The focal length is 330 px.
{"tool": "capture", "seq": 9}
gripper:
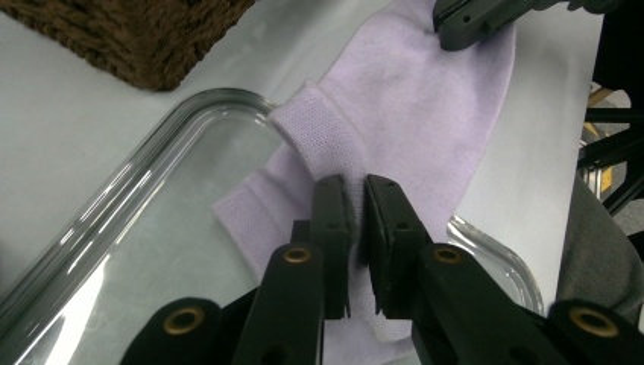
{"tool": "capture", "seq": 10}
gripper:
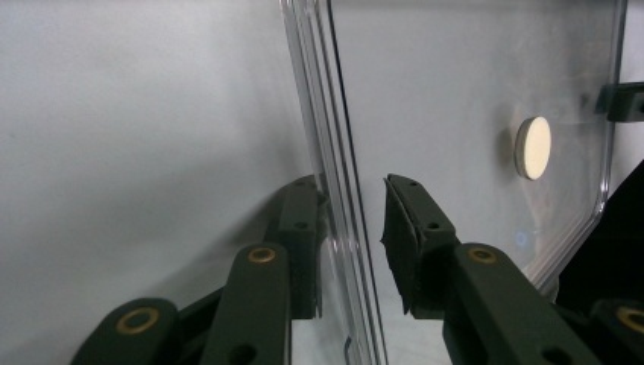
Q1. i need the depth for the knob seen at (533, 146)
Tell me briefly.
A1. Roughly 0.196 metres.

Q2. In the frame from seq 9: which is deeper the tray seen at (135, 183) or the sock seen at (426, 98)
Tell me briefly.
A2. That's the sock.

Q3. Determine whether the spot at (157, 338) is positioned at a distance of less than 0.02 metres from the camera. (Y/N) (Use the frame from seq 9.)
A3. N.

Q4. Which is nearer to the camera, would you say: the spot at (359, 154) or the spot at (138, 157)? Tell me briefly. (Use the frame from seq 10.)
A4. It looks like the spot at (138, 157) is nearer.

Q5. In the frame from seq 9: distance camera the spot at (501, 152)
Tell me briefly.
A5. The camera is 0.200 metres from the spot at (501, 152).

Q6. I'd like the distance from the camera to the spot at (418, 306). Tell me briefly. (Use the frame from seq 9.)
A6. Roughly 0.073 metres.

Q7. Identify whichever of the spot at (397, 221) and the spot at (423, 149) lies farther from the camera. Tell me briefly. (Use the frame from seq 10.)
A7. The spot at (423, 149), I'd say.

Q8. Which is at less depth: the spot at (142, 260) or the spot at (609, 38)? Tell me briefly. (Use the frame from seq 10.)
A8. That's the spot at (142, 260).

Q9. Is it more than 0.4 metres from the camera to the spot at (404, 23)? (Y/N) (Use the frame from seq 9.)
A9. N.

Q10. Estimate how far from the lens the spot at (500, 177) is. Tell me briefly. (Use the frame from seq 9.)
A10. Roughly 0.193 metres from the viewpoint.

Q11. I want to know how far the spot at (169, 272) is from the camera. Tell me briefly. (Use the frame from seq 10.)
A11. Its depth is about 0.072 metres.

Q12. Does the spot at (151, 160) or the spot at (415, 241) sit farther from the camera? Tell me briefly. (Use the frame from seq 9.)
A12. The spot at (151, 160), it's more distant.

